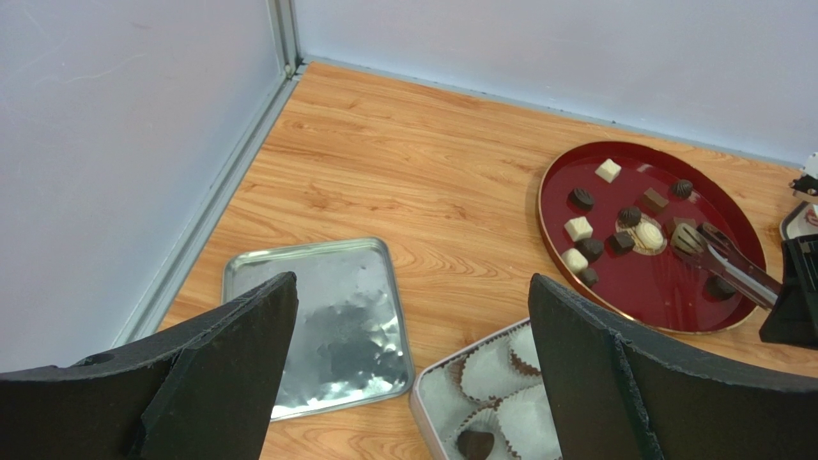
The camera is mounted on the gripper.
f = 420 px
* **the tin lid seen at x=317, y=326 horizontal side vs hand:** left
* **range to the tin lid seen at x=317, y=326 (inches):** 17
